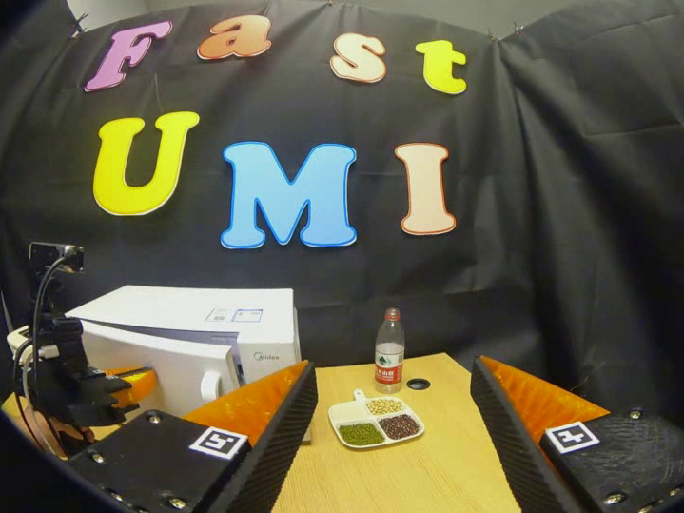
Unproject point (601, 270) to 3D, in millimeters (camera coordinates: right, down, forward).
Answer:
(682, 57, 597)

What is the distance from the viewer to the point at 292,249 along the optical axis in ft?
2.399

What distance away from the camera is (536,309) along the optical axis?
2.604 feet

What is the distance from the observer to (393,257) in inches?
30.54

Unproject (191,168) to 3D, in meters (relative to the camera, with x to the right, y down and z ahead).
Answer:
(-0.385, -0.237, 0.674)

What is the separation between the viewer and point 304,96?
0.723 m

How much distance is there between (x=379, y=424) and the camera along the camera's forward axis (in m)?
0.425

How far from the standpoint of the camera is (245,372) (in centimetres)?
35.5

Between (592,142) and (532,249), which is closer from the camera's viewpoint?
(592,142)

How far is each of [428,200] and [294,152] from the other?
1.263 feet

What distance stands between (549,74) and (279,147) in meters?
0.899

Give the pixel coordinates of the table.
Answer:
[395, 508]

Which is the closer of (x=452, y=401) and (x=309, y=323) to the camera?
(x=452, y=401)

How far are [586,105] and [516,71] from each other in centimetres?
34.6

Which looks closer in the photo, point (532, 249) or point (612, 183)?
point (612, 183)

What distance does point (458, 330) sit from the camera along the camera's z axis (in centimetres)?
80.3

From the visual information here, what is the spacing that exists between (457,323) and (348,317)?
1.028 ft

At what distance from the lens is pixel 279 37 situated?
2.282 ft
